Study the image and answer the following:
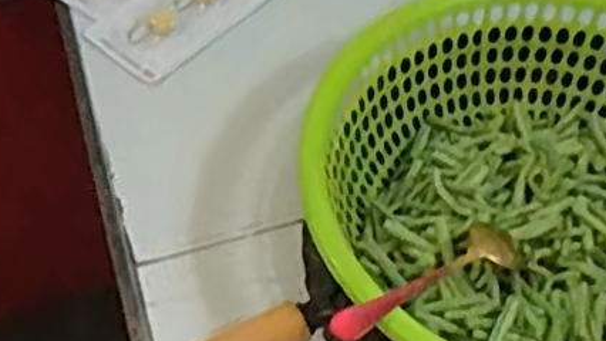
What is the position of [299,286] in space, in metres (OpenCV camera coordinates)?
(-0.003, 0.086, 0.666)

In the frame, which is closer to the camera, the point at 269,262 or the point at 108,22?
the point at 269,262

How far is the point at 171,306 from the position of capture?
66.8cm

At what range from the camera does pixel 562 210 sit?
64.2cm

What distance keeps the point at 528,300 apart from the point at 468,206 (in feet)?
0.261

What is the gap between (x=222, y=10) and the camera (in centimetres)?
84.5

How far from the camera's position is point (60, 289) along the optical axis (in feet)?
4.915

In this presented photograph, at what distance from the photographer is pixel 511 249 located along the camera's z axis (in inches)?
24.63

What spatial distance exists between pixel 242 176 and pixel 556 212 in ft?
0.820

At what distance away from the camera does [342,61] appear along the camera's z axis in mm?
656

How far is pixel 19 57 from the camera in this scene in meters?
1.205

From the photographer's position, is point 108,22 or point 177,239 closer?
point 177,239

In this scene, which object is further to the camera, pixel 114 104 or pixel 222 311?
pixel 114 104

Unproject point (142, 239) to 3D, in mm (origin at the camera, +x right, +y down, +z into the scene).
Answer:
(-125, 54, 699)

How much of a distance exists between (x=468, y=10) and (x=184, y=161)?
25.9 cm

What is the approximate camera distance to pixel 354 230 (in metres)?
0.670

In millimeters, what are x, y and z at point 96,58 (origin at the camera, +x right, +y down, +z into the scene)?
(-186, -100, 806)

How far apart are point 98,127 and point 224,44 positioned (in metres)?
0.140

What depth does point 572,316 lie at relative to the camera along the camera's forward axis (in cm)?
61.0

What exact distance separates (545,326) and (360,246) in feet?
0.454

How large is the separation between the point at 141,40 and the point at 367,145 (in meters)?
0.247
